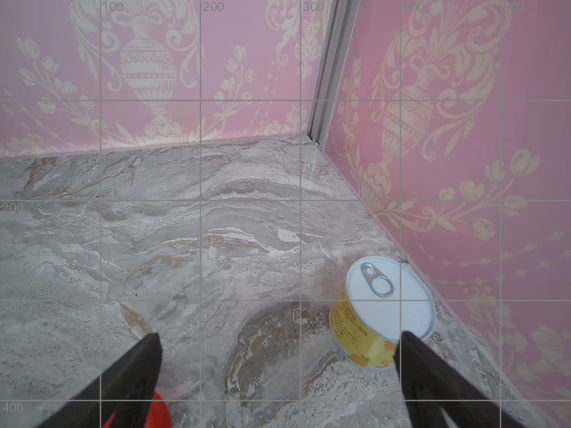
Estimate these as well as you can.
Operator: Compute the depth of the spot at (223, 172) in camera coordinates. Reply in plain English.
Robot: 40.2 cm from the camera.
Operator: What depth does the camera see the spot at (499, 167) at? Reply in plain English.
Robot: Estimated at 26.2 cm.
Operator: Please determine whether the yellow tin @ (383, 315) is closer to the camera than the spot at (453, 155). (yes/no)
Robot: yes
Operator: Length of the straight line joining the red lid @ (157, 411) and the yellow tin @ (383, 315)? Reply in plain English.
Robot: Somewhere around 18.0 cm.
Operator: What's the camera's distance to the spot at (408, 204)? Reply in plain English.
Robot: Somewhere near 37.5 cm.
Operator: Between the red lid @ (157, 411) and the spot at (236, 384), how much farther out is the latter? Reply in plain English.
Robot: My estimate is 3.6 cm.
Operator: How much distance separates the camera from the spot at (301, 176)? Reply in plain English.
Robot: 42.2 cm from the camera.
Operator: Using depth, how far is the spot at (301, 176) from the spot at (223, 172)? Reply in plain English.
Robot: I'd say 13.5 cm.
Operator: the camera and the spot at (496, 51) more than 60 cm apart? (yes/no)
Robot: no
